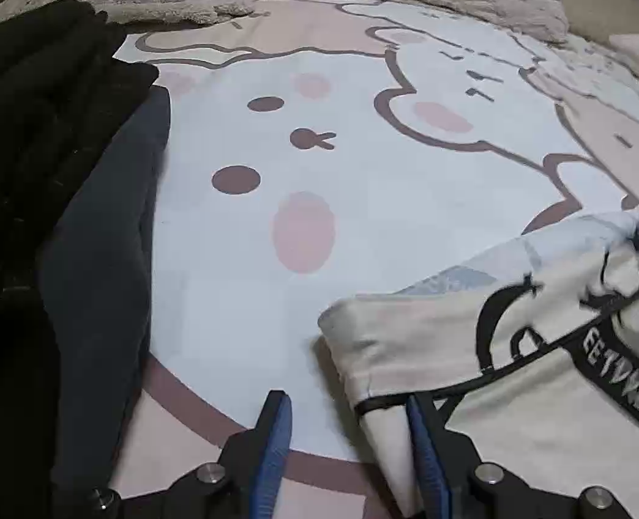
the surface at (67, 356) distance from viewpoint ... 9.1 cm.
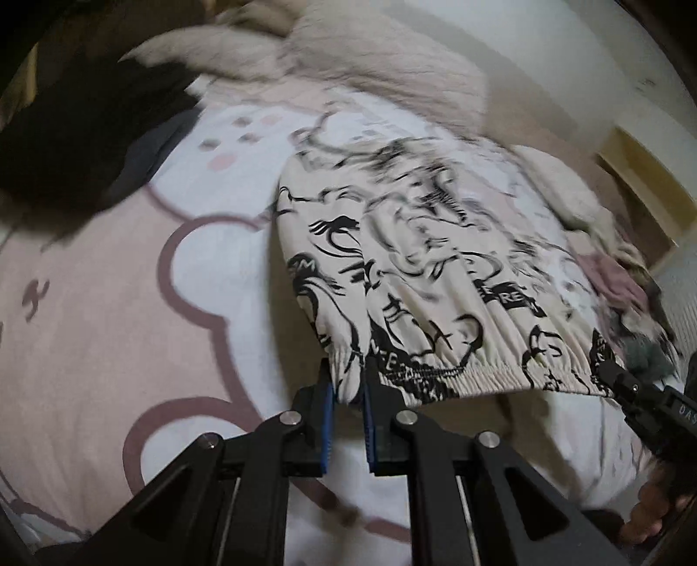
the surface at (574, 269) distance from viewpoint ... 44.8 cm.
